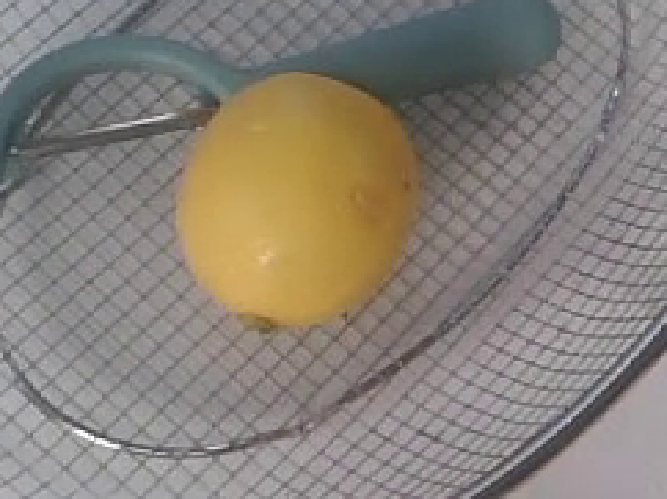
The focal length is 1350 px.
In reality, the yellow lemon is six centimetres wide.
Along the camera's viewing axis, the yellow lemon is thirty-two centimetres out.
